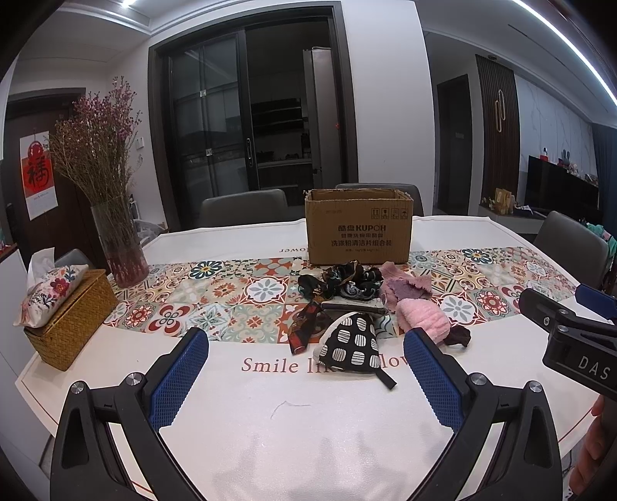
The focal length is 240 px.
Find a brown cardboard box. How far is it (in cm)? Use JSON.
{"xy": [365, 225], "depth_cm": 48.7}
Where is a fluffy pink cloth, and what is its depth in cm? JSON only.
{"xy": [423, 313], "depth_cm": 30.0}
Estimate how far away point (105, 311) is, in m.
0.404
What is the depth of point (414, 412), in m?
0.218
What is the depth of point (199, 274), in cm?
56.3
